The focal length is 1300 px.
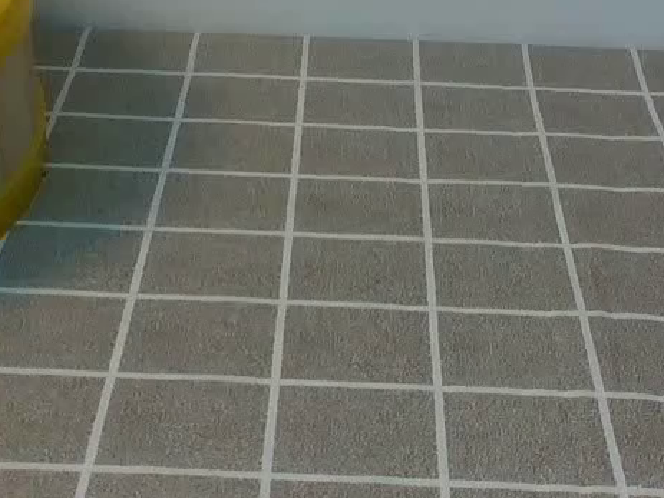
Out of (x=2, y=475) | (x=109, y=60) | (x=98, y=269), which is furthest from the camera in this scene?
(x=109, y=60)

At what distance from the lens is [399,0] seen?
573mm

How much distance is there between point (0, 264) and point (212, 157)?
0.098 m

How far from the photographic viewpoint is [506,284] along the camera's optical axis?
0.426 m

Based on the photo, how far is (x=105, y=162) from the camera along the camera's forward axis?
19.07 inches

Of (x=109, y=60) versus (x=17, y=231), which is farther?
(x=109, y=60)

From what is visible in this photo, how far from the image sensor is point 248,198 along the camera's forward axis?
1.526 ft

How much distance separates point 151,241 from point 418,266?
91 millimetres

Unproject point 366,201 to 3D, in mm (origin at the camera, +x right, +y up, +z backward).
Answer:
(12, 17, -465)

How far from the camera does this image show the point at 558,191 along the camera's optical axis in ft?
1.554

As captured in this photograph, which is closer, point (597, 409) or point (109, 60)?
point (597, 409)

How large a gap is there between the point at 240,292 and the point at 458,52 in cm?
19.8

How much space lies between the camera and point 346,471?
0.351 metres

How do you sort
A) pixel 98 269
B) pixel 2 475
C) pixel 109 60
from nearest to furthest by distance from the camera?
pixel 2 475 < pixel 98 269 < pixel 109 60

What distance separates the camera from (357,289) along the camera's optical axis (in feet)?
1.382

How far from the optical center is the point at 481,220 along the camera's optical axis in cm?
45.8

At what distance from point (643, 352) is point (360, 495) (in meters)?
0.108

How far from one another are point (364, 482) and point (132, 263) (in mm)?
126

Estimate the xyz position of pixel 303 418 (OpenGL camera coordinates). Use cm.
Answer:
(-0.8, -4.8, -36.9)

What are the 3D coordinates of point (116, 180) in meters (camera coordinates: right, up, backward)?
(-0.078, 0.025, -0.475)

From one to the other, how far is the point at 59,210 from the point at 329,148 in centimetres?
10.5

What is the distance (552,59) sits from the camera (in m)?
0.561
